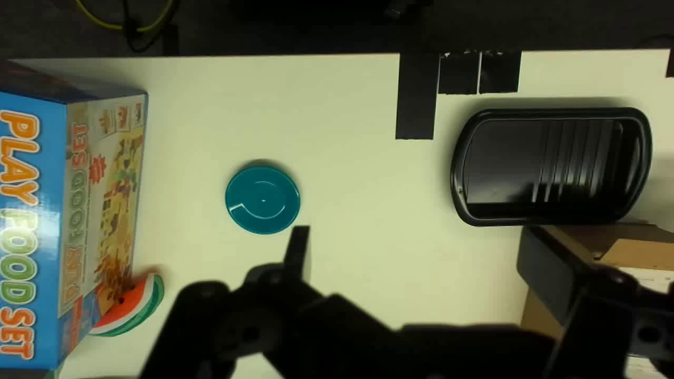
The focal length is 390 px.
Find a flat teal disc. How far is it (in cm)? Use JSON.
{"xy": [264, 197], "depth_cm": 51.9}
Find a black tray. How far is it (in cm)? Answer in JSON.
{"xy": [553, 165], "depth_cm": 51.5}
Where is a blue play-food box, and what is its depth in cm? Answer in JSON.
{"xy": [68, 200], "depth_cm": 36.1}
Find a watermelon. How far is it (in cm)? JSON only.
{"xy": [133, 301], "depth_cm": 52.3}
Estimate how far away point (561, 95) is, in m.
0.49
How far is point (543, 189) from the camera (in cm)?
52.5
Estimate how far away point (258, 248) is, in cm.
54.7
